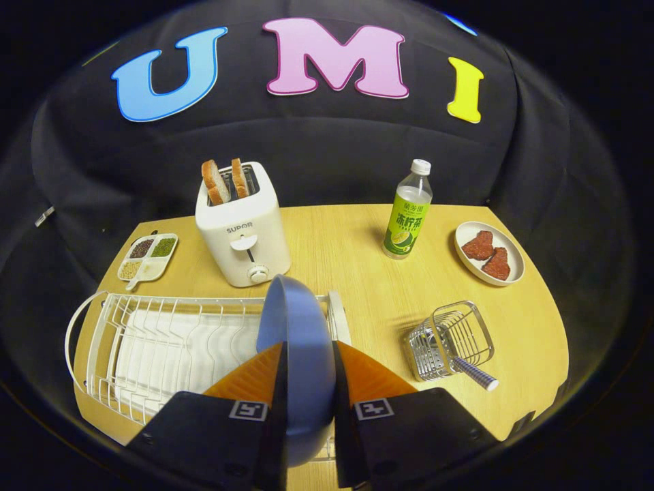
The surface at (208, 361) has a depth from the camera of 24 centimeters.
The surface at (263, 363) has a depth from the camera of 10 centimeters.
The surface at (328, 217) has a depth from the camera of 52 centimeters.
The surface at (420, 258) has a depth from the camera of 42 centimeters.
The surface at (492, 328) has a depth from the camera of 28 centimeters.
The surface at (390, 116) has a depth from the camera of 45 centimeters.
